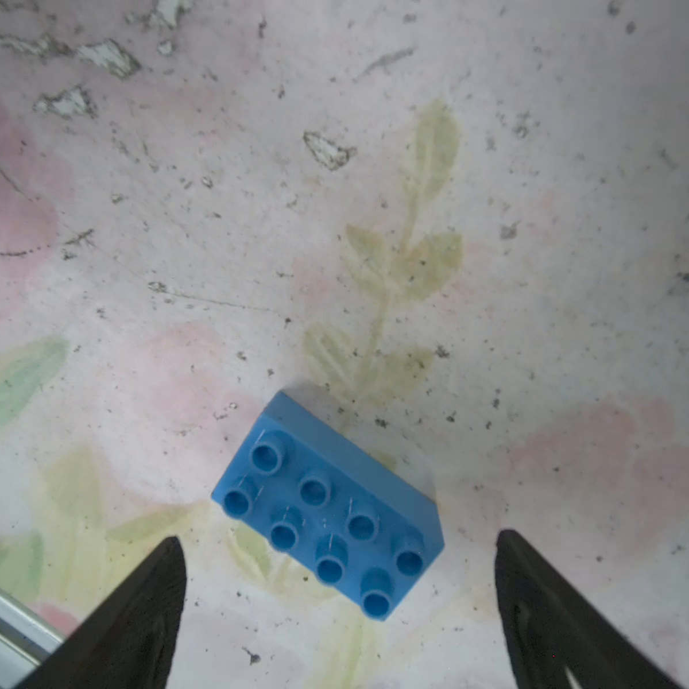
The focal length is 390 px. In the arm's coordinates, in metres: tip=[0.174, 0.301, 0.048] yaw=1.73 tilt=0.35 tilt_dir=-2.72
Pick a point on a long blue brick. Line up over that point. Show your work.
Long blue brick: at (329, 507)
Where the gripper would land: (342, 525)
Offset right in the picture ≈ -0.004 m
Offset up in the picture ≈ 0.004 m
Picture right, in the arm's axes = (cos(yaw), sin(yaw)) = (cos(1.73), sin(1.73)) = (-0.159, 0.987)
Picture up, in the arm's axes = (-sin(yaw), cos(yaw)) = (-0.987, -0.159)
Move = offset right × picture right + offset up × picture up = -0.004 × (-0.159, 0.987) + 0.004 × (-0.987, -0.159) = (-0.003, -0.005) m
New position = tip + move = (0.174, 0.301) + (-0.003, -0.005) = (0.171, 0.296) m
Distance to move = √((-0.003)² + (-0.005)²) = 0.006 m
Lined up before the move (within 0.02 m)? 0.006 < 0.02, so yes
